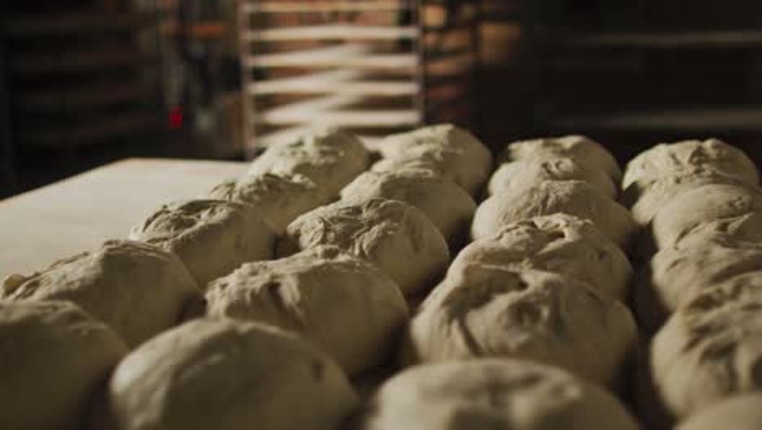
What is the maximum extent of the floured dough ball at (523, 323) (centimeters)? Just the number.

18.0

